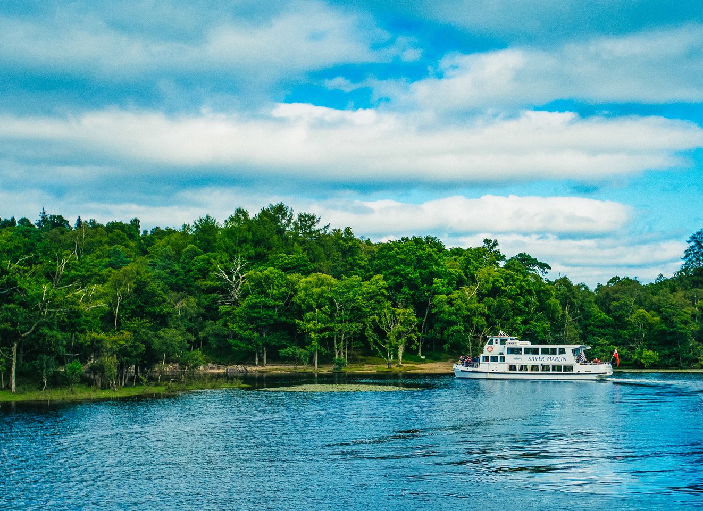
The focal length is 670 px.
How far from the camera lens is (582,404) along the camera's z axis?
7075 centimetres

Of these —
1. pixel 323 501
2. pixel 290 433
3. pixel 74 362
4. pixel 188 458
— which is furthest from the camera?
pixel 74 362

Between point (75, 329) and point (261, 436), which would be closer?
point (261, 436)

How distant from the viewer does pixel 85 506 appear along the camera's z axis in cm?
3419

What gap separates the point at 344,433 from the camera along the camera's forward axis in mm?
53473

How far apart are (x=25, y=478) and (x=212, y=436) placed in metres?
16.1

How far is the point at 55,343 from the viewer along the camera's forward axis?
72.6 meters

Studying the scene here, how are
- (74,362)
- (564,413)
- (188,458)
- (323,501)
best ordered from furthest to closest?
(74,362) → (564,413) → (188,458) → (323,501)

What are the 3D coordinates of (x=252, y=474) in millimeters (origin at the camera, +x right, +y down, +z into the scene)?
(-5975, 13240, 40834)

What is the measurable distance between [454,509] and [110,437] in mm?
29399

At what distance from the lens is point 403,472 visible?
40387 mm

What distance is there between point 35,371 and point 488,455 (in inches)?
2156

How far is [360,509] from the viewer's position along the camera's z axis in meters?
33.8

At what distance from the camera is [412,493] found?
3617cm

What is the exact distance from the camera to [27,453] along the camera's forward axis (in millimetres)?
45547

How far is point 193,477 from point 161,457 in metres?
6.53

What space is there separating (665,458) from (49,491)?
37.3m

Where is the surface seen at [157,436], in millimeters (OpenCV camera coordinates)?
(-15011, 14045, 52188)

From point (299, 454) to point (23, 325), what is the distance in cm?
3955

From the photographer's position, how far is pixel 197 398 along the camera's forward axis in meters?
78.0

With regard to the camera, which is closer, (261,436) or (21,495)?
(21,495)

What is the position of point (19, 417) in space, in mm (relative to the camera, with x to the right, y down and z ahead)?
(-29504, 14387, 59935)

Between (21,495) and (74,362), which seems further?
(74,362)
